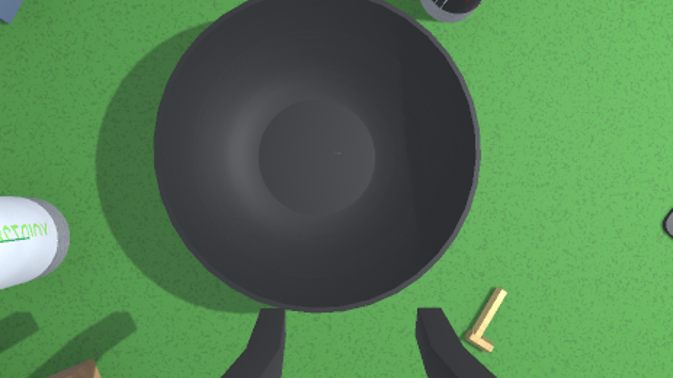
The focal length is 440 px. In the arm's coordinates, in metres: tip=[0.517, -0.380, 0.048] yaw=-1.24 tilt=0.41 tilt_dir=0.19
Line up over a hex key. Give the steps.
Hex key: at (484, 322)
Spot straight below the gripper: (323, 265)
Offset right in the picture ≈ 0.110 m
Offset up in the picture ≈ -0.040 m
Picture right, in the arm's axes = (cos(yaw), sin(yaw)) = (cos(-1.24), sin(-1.24)) = (0.325, -0.946)
Picture up, in the arm's axes = (-sin(yaw), cos(yaw)) = (0.946, 0.325)
Move = offset right · picture right + offset up · picture up = 0.110 · (0.325, -0.946) + (-0.040) · (0.946, 0.325) = (-0.002, -0.117) m
New position = tip + move = (0.517, -0.380) + (-0.002, -0.117) = (0.515, -0.497) m
Distance to move = √((-0.002)² + (-0.117)²) = 0.117 m
Lined up to begin with (within 0.02 m)? 0.117 ≥ 0.02, so no
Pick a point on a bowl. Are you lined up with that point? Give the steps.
Bowl: at (317, 149)
Spot straight below the gripper: (323, 265)
Offset right in the picture ≈ -0.003 m
Offset up in the picture ≈ 0.075 m
Picture right, in the arm's axes = (cos(yaw), sin(yaw)) = (cos(-1.24), sin(-1.24)) = (0.325, -0.946)
Picture up, in the arm's axes = (-sin(yaw), cos(yaw)) = (0.946, 0.325)
Move = offset right · picture right + offset up · picture up = -0.003 · (0.325, -0.946) + 0.075 · (0.946, 0.325) = (0.070, 0.027) m
New position = tip + move = (0.517, -0.380) + (0.070, 0.027) = (0.587, -0.353) m
Distance to move = √(0.070² + 0.027²) = 0.075 m
Lined up (within 0.02 m)? 0.075 ≥ 0.02, so no
